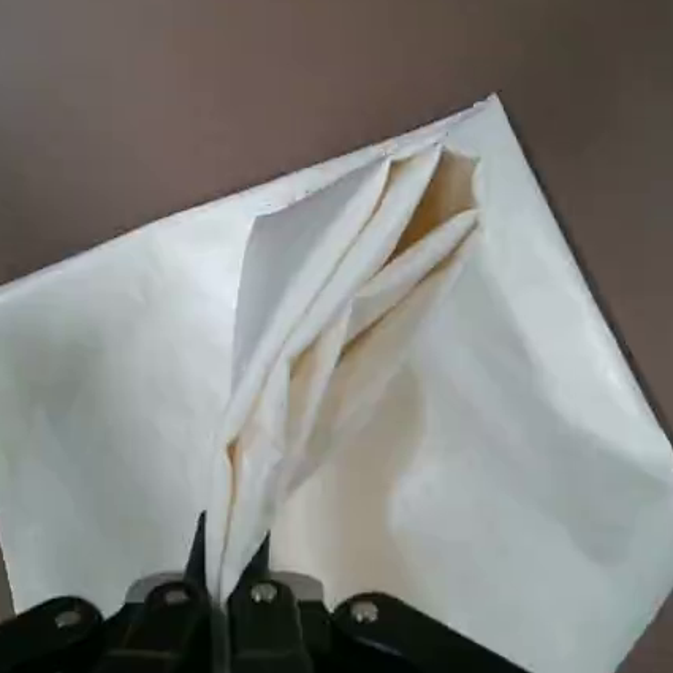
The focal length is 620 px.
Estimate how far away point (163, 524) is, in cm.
35.4
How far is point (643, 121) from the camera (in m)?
0.311
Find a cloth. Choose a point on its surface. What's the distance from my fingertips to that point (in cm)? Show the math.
Where the fingertips would meet: pixel (239, 537), depth ≈ 15.6 cm
Cloth: pixel (357, 355), depth ≈ 13.6 cm
Ahead = object depth − fingertip depth = 13.6 − 15.6 = -2.0 cm
Right of the fingertips ≈ 2.7 cm
Down from the fingertips ≈ -4.7 cm
Total distance = √(ahead² + right² + down²) = √((-2.0)² + 2.7² + (-4.7)²) = 5.8 cm
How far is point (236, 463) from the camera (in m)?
0.131
